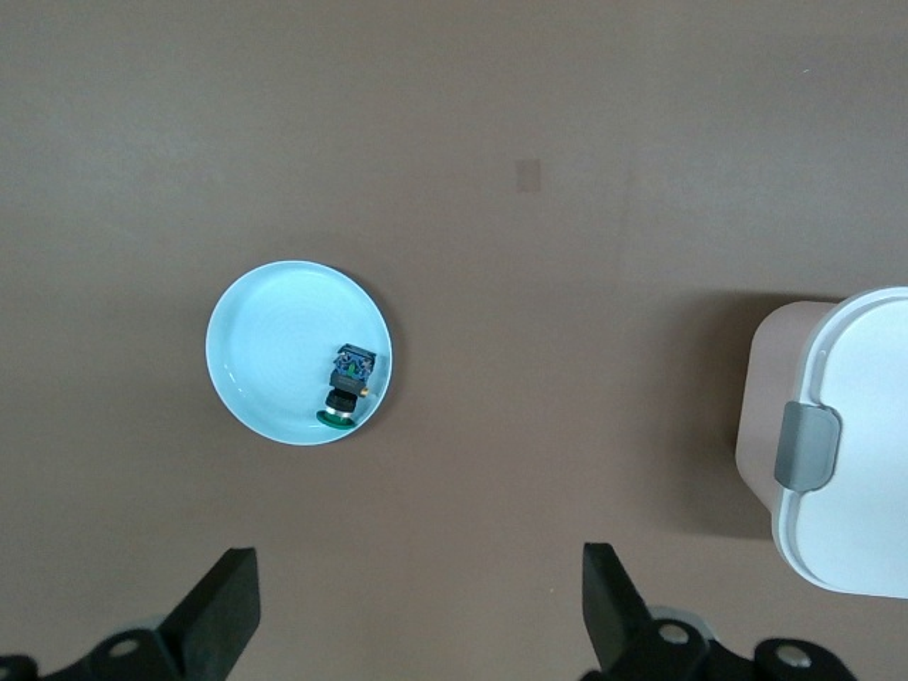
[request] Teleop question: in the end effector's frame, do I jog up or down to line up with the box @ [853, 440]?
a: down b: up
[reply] a
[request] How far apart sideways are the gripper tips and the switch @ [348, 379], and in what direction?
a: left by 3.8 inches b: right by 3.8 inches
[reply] a
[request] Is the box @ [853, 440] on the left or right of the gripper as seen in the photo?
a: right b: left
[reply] a
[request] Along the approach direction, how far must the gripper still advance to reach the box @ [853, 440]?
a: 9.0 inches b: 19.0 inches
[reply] a
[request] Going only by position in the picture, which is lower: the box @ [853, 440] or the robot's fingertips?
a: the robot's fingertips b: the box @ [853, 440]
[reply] a
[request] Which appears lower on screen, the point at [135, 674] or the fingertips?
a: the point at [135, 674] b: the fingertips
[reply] a
